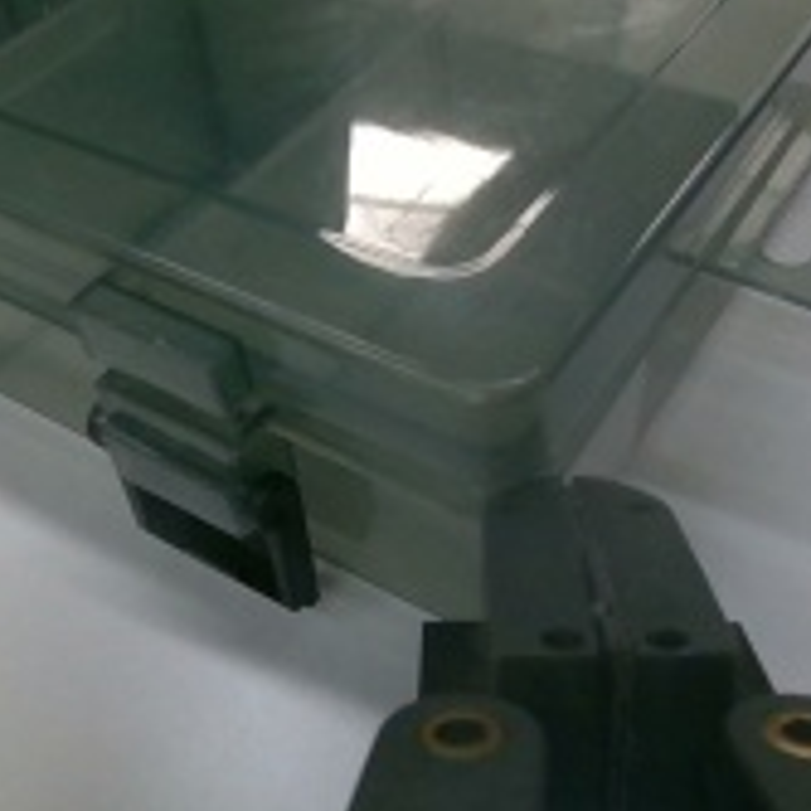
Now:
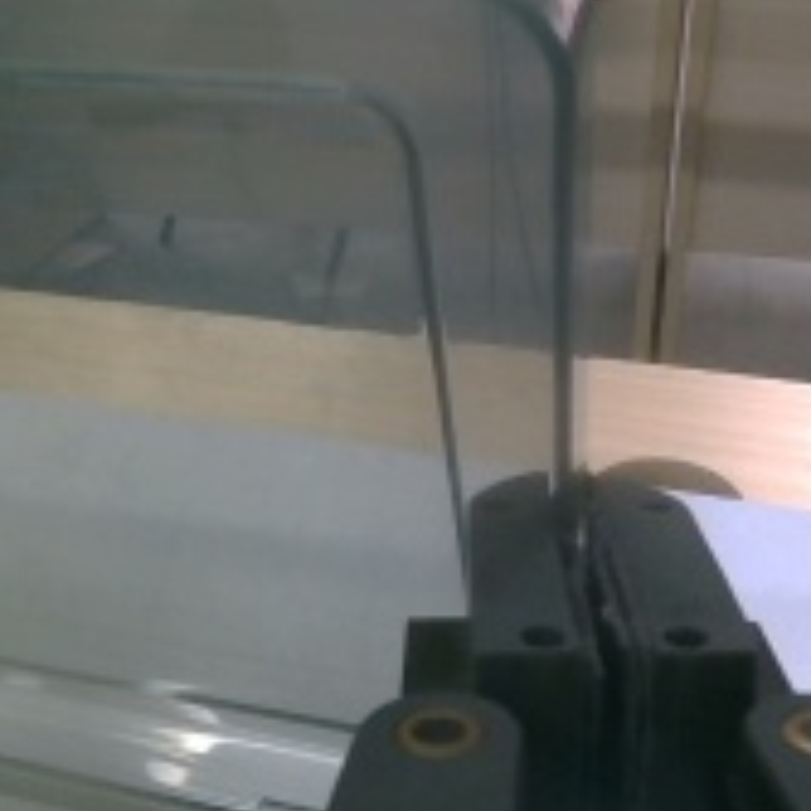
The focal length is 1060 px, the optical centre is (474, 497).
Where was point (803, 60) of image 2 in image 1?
out of view
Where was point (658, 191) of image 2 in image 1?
out of view
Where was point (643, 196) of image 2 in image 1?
out of view
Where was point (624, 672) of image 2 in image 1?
on the gripper
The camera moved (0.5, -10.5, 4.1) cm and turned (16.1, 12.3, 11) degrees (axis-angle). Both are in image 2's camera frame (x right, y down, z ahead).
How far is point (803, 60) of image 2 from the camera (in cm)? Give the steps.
Match in image 1: out of view, so can't triangulate
Estimated depth ~ 124.6 cm
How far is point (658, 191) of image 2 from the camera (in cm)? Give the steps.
Match in image 1: out of view, so can't triangulate
Estimated depth ~ 138.8 cm
